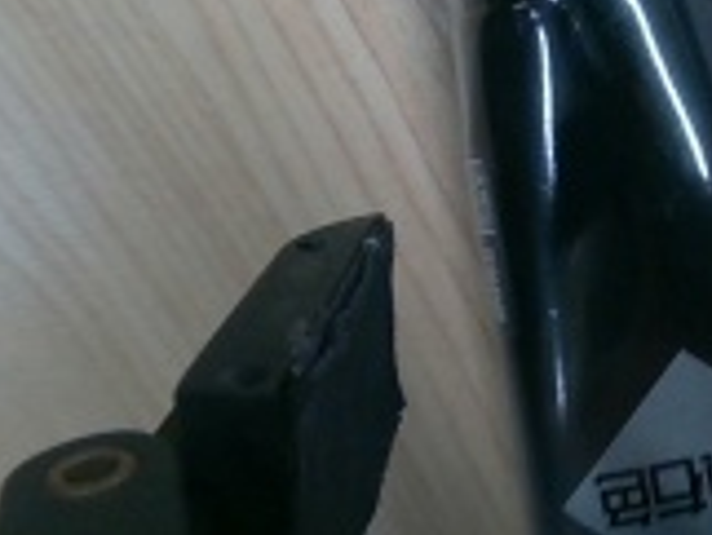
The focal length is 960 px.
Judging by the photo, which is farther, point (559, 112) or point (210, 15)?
point (210, 15)

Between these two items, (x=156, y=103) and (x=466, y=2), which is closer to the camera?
(x=466, y=2)

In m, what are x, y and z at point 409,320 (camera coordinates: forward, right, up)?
(0.151, 0.009, -0.008)

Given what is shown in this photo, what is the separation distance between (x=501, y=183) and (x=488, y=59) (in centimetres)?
1.6

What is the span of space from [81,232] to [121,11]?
0.114 feet

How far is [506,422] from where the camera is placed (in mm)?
149

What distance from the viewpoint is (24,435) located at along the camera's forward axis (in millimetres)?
161

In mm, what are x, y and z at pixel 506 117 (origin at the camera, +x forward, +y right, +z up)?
(121, 19, 19)

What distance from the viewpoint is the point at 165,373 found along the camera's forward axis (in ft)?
0.517

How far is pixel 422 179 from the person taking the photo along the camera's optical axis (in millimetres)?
150

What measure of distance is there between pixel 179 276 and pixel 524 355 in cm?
5.8

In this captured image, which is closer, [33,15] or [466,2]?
[466,2]

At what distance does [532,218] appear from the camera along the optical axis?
0.400 ft

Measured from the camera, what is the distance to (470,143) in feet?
0.416

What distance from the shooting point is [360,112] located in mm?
152

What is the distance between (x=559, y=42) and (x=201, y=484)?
2.75 inches

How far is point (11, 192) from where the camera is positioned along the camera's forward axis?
162 millimetres

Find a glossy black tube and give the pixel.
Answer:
(669, 249)
